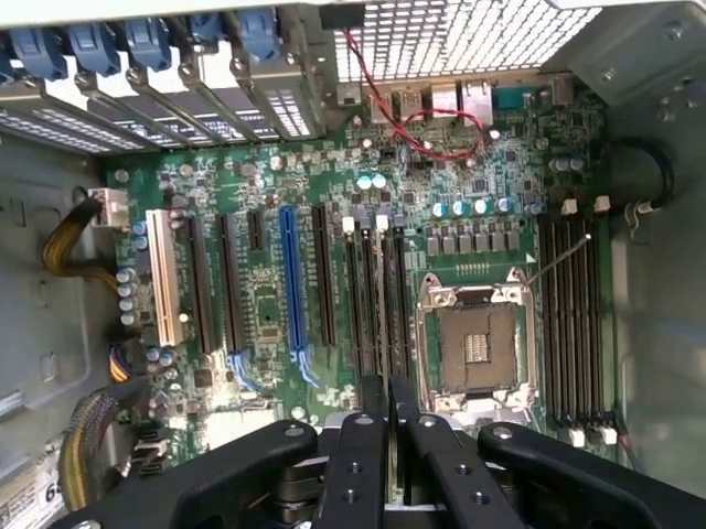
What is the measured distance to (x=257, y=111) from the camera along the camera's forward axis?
0.695 ft

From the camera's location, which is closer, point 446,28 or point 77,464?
point 446,28

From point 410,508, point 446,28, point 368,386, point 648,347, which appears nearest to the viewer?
point 410,508

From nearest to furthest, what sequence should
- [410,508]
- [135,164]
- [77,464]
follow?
[410,508] → [77,464] → [135,164]

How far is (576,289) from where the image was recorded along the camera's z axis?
0.28 m

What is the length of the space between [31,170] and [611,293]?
0.35 m

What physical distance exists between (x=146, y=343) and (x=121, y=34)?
0.19 metres

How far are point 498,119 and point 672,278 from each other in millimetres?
135

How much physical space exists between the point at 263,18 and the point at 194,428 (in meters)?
0.25

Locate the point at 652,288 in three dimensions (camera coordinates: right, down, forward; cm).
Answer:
(17.4, 1.1, 24.8)

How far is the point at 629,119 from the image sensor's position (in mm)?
252

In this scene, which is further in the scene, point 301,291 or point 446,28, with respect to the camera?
point 301,291

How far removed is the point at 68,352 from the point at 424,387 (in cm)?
21.4

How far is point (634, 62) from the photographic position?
0.621 ft

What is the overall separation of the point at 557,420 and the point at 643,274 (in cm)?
10.7

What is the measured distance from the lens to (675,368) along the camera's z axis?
0.23m

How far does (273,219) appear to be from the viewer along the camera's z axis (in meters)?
0.28

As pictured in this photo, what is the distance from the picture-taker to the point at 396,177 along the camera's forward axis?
27.9 cm

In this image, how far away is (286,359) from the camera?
28.9cm

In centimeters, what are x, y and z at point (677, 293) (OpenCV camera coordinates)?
(17.2, 1.3, 22.7)

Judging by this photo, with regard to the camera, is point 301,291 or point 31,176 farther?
point 301,291

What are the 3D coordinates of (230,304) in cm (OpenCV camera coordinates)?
(-7.8, 2.2, 27.8)

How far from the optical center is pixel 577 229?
0.28 meters
